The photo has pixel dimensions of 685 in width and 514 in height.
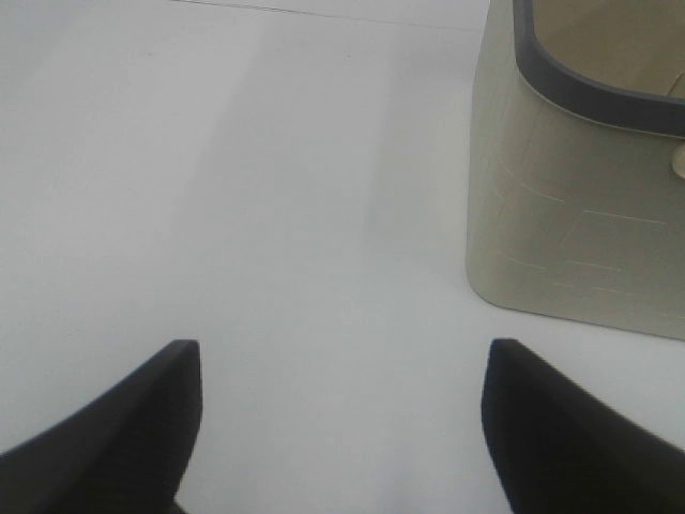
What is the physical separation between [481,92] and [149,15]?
1.336 feet

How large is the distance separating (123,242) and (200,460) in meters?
0.192

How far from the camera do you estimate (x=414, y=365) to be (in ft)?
1.267

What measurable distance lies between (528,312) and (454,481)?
0.474ft

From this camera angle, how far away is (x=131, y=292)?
16.16 inches

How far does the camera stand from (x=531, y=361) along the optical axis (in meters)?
0.104

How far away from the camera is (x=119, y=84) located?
56.6 cm

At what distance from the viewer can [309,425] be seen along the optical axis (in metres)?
0.356

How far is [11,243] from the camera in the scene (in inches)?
17.00

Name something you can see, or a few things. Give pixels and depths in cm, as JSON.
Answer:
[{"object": "beige basket", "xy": [556, 213], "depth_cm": 33.1}]

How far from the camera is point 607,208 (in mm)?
319

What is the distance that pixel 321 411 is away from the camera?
1.187 feet

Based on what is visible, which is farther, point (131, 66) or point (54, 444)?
point (131, 66)

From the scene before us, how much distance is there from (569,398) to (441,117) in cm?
50.2

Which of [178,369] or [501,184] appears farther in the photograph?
[501,184]

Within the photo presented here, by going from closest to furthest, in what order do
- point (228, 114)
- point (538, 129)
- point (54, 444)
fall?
point (54, 444), point (538, 129), point (228, 114)

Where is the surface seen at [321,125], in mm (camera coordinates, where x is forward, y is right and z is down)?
(545, -21, -115)

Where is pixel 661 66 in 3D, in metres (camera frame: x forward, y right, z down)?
(0.565, 0.333, -0.179)
